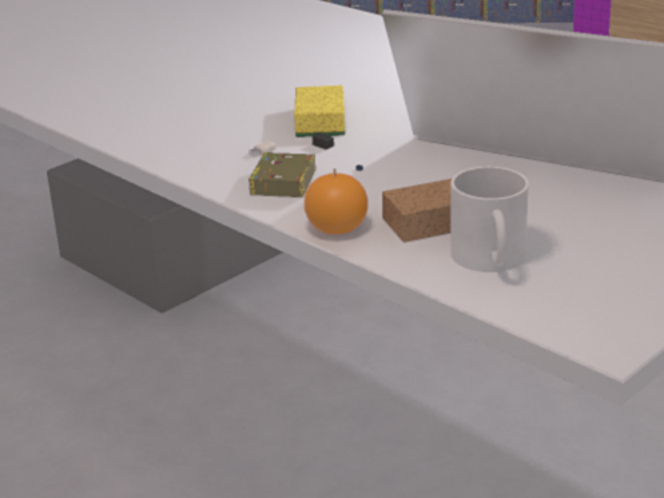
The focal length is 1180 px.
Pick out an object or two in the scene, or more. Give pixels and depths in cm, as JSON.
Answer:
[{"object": "laptop", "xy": [544, 95], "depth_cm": 143.1}, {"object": "box", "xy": [418, 210], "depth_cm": 133.9}, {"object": "mug", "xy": [489, 222], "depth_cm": 125.4}]

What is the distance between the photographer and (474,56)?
1.43 meters

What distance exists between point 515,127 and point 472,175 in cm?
21.7

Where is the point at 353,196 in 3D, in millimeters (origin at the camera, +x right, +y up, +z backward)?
(24, 59, -1337)

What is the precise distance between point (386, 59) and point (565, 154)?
1.598 feet

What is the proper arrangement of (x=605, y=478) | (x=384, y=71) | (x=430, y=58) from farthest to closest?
(x=605, y=478) → (x=384, y=71) → (x=430, y=58)

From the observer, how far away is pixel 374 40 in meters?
1.98

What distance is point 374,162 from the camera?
5.078 ft

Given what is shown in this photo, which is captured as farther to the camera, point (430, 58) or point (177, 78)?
point (177, 78)

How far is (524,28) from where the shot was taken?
1362mm

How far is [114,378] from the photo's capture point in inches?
98.17

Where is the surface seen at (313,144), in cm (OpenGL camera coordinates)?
(-2.5, 14.2, -160.1)

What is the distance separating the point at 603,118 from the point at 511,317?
1.133ft

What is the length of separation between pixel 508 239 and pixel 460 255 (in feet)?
0.19

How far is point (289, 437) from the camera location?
90.41 inches

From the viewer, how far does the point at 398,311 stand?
268.3cm

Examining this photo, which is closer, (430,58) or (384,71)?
(430,58)

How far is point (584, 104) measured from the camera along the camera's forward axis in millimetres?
1414
